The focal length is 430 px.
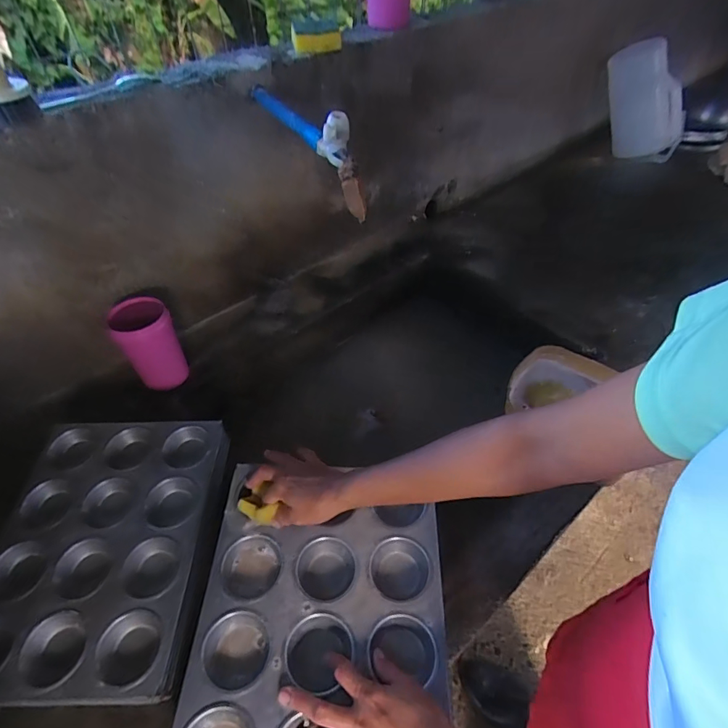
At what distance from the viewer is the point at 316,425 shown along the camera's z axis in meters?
0.78

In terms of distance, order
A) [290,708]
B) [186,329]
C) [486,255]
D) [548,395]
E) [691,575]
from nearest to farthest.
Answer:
[691,575] → [290,708] → [548,395] → [186,329] → [486,255]

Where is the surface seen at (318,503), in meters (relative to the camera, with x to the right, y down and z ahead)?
(-0.049, 0.150, 0.469)

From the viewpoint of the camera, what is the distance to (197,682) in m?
0.43

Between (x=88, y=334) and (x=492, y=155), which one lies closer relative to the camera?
(x=88, y=334)

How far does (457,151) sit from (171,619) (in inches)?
44.24

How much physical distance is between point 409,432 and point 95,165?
64.2 centimetres

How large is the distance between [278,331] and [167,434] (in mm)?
300

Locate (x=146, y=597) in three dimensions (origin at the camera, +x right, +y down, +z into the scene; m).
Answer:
(-0.241, 0.258, 0.480)

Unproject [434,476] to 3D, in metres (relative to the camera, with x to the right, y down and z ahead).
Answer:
(0.070, 0.112, 0.432)

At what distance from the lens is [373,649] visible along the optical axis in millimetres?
451

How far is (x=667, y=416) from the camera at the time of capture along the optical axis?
255 mm

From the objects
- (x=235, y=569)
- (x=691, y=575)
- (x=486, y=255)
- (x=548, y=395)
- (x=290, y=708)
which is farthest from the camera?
(x=486, y=255)

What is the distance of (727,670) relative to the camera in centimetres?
20.3

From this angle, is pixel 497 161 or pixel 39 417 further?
pixel 497 161

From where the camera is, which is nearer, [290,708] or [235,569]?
[290,708]

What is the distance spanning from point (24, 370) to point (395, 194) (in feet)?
2.58

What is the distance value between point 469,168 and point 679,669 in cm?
117.0

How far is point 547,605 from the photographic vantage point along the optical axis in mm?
1173

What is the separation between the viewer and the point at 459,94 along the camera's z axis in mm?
969

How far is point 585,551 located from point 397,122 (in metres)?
1.24

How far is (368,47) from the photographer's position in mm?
783

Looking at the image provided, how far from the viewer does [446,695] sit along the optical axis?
0.41m
